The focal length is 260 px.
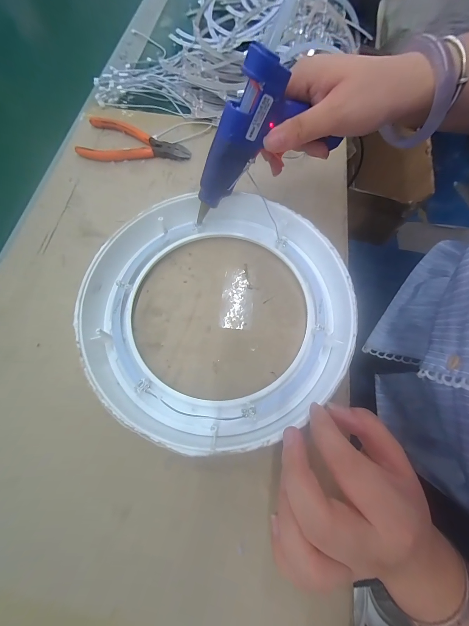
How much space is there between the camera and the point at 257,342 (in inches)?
9.05

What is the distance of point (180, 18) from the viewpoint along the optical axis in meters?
0.388

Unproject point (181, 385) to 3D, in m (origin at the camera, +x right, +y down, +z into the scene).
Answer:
(-0.042, 0.058, 0.211)

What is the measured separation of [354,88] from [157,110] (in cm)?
26.2

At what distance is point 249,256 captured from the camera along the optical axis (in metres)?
0.256

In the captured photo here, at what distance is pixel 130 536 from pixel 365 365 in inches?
12.02

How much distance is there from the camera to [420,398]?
0.915 ft

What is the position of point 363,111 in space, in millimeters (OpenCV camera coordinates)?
(91, -141, 173)

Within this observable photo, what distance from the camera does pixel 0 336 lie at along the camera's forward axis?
0.221 meters

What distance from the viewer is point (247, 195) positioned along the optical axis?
24.0 cm

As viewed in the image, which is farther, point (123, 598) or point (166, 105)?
point (166, 105)

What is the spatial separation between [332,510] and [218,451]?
7.4 cm

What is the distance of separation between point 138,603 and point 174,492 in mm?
63

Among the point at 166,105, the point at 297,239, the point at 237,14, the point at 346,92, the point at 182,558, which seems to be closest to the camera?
the point at 346,92

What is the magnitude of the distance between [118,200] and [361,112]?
239 mm

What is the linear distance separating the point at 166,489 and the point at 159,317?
0.145m

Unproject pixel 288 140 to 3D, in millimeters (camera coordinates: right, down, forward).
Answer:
(41, -130, 187)

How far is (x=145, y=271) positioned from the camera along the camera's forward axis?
9.42 inches

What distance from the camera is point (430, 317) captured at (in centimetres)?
29.9

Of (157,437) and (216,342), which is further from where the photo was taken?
(216,342)

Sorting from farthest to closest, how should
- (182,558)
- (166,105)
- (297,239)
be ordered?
(166,105) > (297,239) > (182,558)

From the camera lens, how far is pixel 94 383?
0.183 meters

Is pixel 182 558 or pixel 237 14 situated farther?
pixel 237 14
